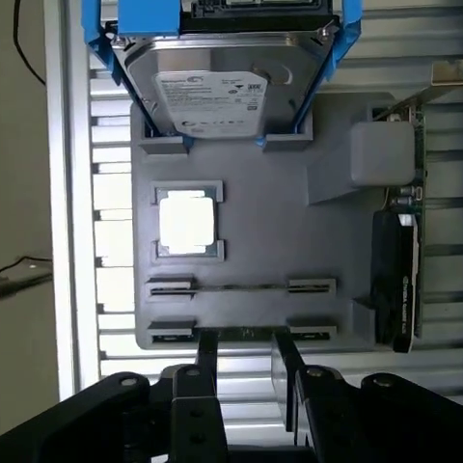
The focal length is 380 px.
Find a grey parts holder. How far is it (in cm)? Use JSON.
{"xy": [333, 241], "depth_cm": 30.6}
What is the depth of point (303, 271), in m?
0.31
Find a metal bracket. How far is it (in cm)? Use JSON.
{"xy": [445, 80], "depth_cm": 18.7}
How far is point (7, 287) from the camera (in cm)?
52.8
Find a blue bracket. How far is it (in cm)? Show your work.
Position in the image: (161, 17)
Edges: (119, 18), (179, 18)
Apparent span = 179 − 119 = 60 px
Physical span ≈ 2.5 cm
Distance = focal length × physical span / apparent span = 380 × 2.5 / 60 = 15.8 cm
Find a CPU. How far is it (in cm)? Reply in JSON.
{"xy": [188, 223], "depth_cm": 29.6}
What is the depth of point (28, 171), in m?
1.13
